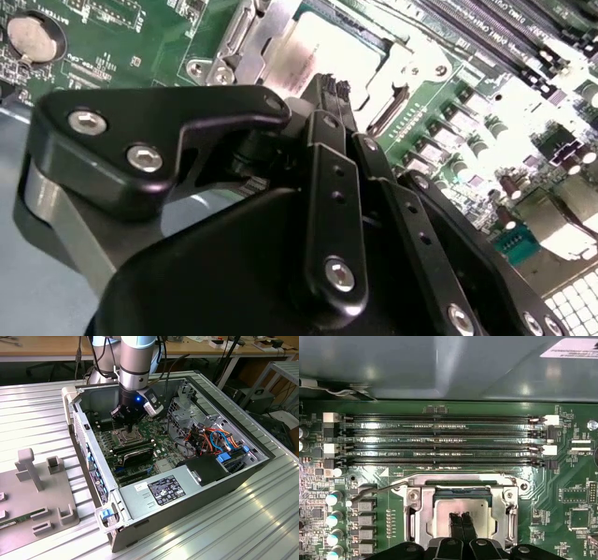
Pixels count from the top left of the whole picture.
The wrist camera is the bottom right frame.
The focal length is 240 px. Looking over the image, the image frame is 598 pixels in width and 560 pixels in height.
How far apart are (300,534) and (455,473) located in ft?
0.41

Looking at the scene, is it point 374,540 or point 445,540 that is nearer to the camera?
point 445,540

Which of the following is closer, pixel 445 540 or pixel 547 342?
pixel 547 342

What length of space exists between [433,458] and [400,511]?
0.05 m

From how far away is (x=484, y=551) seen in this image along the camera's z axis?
110 mm

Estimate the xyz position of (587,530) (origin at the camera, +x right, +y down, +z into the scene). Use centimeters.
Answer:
(10.9, 6.5, 19.1)

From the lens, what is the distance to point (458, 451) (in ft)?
0.59

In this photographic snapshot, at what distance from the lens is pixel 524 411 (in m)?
0.18

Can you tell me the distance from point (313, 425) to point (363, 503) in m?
0.07

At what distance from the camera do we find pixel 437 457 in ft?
0.59

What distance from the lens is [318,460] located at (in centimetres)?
17.7

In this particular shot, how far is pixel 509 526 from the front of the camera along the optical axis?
0.18 metres

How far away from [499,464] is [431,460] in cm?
5.1

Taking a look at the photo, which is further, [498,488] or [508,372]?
[498,488]

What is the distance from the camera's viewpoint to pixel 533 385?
0.13 m

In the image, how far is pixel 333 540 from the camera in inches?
6.83

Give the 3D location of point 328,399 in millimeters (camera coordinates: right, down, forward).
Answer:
(-86, -35, 174)
